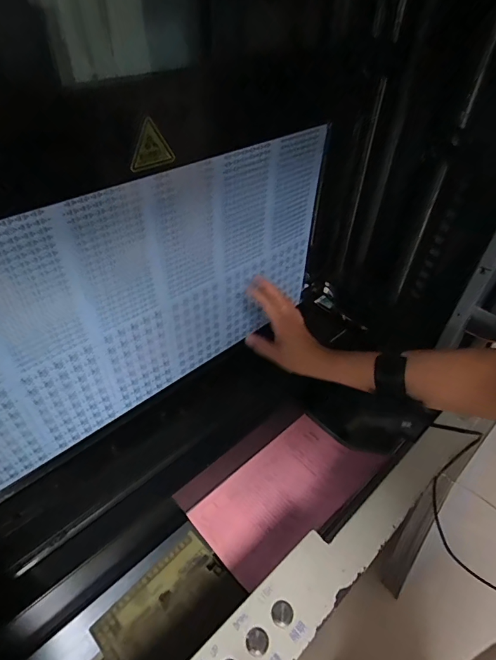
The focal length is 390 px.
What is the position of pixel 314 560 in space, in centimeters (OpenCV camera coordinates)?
(8.3, 28.7, 48.9)

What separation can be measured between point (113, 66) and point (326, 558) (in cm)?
96.5

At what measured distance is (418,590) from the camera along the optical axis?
1.201m

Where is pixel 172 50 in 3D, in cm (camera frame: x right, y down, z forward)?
(-14.2, -52.8, 74.1)

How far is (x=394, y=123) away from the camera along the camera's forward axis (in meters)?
0.605

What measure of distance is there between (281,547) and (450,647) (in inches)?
36.78

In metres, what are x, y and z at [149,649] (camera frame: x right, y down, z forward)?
(-0.132, 0.427, 0.524)

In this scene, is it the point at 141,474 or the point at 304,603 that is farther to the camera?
the point at 141,474

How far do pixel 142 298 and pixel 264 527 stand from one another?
1.381 ft

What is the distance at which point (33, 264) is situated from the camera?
1.251ft

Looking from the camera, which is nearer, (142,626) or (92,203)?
(92,203)

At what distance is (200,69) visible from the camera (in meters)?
0.761

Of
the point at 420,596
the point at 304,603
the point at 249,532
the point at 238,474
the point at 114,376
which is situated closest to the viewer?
the point at 304,603

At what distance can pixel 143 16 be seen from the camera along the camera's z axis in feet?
2.288

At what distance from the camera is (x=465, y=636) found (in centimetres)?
113.7

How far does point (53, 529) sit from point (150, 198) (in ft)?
1.634

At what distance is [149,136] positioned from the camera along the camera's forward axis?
37.9cm

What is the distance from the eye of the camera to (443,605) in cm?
117.5

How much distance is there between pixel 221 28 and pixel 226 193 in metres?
0.395

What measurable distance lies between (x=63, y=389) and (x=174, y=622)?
36.4 centimetres

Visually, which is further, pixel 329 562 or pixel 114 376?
pixel 114 376

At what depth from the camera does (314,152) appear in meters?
0.578

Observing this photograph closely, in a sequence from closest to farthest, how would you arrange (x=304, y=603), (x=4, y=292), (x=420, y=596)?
(x=4, y=292)
(x=304, y=603)
(x=420, y=596)
